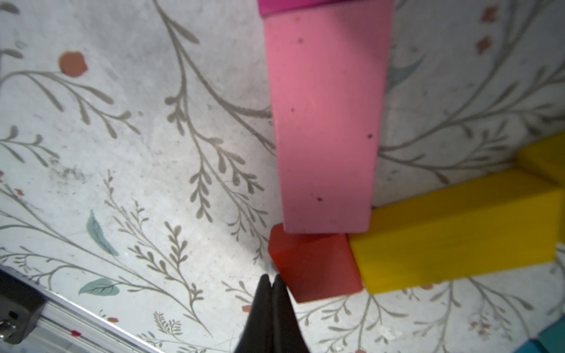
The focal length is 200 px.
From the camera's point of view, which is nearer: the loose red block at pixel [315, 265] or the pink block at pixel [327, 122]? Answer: pink block
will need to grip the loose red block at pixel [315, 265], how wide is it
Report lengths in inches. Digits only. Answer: 1.1
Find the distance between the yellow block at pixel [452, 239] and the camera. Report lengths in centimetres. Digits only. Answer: 6.4
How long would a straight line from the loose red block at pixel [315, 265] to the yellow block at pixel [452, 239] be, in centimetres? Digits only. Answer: 4.5
